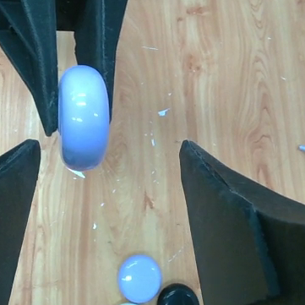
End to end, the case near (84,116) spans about 2 in.
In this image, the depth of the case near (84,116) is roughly 5 in.
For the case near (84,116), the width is 1 in.
